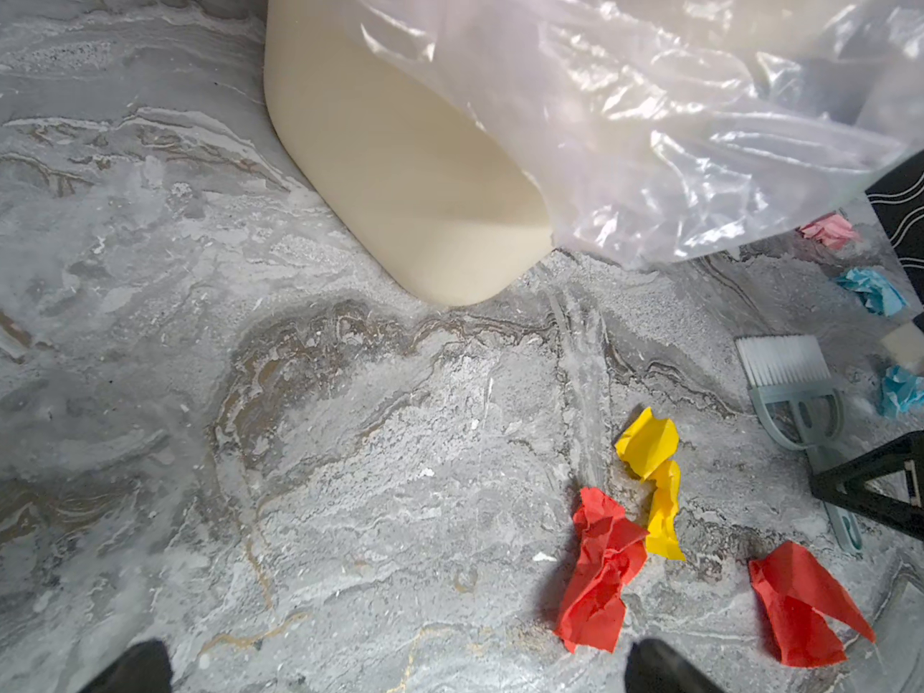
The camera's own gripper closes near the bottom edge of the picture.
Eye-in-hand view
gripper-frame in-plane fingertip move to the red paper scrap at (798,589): 9.8 inches to the right, 5.7 inches down
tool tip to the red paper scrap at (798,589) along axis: 6.0 inches
